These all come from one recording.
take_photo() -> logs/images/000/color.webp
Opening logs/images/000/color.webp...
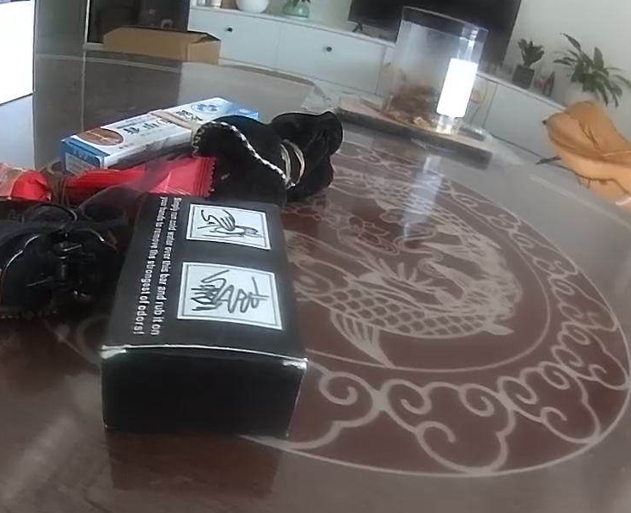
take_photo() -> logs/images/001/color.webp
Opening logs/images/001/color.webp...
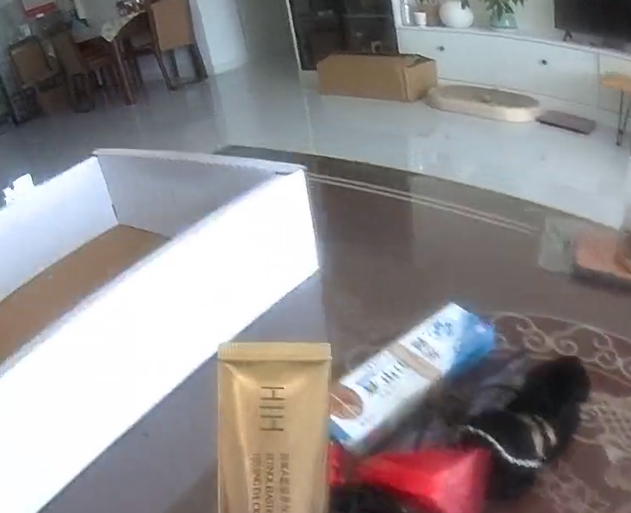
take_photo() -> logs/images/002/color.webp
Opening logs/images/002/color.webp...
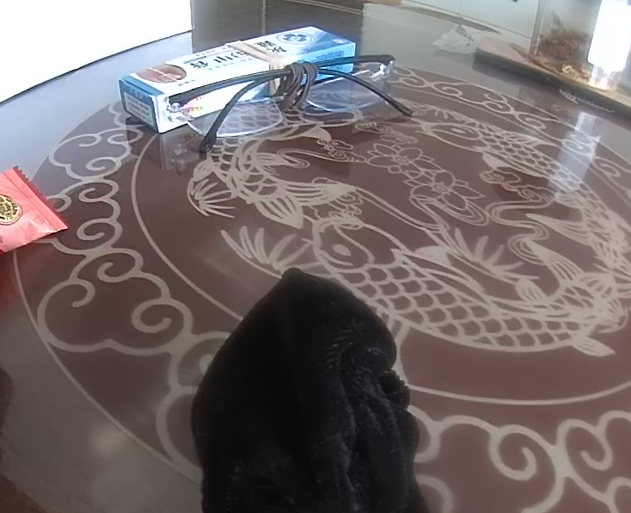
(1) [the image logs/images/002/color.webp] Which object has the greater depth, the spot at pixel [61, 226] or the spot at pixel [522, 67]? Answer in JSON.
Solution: {"answer": "spot at pixel [522, 67]"}
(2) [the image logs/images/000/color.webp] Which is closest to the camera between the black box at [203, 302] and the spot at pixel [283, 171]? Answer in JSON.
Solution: {"answer": "black box at [203, 302]"}
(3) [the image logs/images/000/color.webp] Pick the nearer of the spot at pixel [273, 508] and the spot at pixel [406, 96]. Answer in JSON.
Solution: {"answer": "spot at pixel [273, 508]"}
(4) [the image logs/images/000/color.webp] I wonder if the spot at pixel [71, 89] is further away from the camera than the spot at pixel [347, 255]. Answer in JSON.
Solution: {"answer": true}
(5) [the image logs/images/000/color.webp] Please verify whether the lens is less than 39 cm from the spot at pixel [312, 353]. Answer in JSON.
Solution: {"answer": true}
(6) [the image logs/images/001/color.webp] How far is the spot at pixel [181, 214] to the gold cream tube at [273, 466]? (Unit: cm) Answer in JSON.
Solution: {"answer_cm": 47.9}
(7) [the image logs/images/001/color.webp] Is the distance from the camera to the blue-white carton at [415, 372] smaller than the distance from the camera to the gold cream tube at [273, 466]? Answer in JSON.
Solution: {"answer": false}
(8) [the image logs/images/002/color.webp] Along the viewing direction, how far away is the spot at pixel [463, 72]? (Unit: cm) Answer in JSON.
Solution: {"answer_cm": 38.3}
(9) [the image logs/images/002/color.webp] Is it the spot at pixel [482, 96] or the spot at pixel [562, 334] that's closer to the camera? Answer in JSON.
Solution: {"answer": "spot at pixel [562, 334]"}
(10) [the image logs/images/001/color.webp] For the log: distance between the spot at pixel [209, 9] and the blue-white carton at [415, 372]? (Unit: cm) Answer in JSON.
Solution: {"answer_cm": 463.6}
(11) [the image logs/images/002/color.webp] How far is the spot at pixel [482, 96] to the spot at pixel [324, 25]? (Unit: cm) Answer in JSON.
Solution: {"answer_cm": 18.7}
